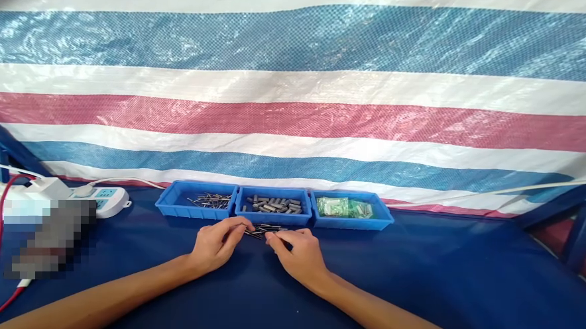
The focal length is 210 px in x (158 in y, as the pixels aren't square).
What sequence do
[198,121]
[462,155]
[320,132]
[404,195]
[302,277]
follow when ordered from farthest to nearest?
[404,195] → [462,155] → [320,132] → [198,121] → [302,277]

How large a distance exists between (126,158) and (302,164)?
14.34 inches

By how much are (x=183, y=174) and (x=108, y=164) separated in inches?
6.53

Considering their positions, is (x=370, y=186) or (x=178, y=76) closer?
(x=178, y=76)

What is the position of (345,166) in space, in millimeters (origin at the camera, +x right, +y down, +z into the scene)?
(100, 7, 430)

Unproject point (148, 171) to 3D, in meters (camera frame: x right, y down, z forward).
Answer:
(-0.337, 0.022, 0.436)

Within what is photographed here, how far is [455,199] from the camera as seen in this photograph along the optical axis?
50.0 centimetres

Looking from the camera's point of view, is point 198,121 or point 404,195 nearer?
point 198,121

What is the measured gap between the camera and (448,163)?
425mm

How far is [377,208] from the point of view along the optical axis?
46.0cm

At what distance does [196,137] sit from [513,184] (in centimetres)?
62.4

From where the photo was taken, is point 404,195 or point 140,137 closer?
point 140,137

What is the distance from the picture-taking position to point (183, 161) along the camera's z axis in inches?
16.06

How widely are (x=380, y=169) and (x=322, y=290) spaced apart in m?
0.297

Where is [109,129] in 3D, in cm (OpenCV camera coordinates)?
(-34.8, -9.0, 35.3)

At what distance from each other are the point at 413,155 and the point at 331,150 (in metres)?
0.147

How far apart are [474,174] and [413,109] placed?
0.774 ft

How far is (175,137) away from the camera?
34.5 cm

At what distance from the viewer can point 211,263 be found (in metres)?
0.269

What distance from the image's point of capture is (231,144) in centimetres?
37.8

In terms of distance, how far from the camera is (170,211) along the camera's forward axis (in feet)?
1.231

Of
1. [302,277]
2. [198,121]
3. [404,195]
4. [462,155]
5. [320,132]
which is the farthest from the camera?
[404,195]

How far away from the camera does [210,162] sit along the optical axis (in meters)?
0.411
